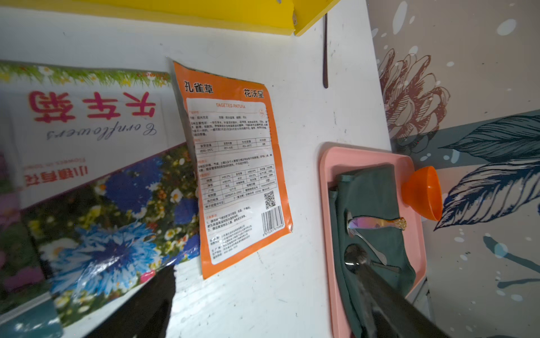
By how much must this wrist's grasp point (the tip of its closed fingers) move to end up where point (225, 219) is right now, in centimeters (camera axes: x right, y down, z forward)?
(-3.9, -0.2, 8.5)

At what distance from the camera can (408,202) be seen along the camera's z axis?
43.0 cm

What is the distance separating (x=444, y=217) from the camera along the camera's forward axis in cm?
45.3

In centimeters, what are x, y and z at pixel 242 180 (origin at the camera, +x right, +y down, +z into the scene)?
(-2.5, 1.5, 19.9)

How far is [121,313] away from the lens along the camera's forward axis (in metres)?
0.065

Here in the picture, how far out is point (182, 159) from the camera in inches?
6.47

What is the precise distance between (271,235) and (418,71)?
52.4 cm

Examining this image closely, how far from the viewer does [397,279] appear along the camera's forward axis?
1.205ft

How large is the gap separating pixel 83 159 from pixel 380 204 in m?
0.424

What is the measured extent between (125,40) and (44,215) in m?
0.127

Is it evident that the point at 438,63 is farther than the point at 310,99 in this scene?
Yes

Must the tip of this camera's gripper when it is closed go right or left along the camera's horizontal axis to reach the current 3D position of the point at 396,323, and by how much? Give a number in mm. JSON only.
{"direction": "right", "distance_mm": 46}

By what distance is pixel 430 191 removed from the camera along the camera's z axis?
441 millimetres

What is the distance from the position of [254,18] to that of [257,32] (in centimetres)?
1.5

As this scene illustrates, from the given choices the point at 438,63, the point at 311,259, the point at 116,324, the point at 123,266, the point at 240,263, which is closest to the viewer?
the point at 116,324

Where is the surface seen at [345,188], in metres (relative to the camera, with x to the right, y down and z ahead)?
(0.115, 0.032, 0.278)

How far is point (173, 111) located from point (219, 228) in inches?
4.17

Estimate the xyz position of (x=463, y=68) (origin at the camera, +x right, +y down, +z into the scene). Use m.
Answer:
(0.417, -0.190, 0.400)

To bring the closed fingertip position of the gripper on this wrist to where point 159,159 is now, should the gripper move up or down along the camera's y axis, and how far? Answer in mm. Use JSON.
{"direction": "up", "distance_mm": 55}

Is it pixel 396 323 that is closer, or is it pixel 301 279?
pixel 396 323

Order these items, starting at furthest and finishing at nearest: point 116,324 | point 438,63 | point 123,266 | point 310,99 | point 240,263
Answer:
1. point 438,63
2. point 310,99
3. point 240,263
4. point 123,266
5. point 116,324

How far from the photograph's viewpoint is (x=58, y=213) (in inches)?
4.48

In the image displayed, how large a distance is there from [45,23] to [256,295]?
0.260 metres

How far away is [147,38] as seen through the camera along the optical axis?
0.160m

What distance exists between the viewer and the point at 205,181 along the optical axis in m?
0.173

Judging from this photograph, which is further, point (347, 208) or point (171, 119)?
point (347, 208)

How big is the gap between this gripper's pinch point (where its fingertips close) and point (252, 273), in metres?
0.113
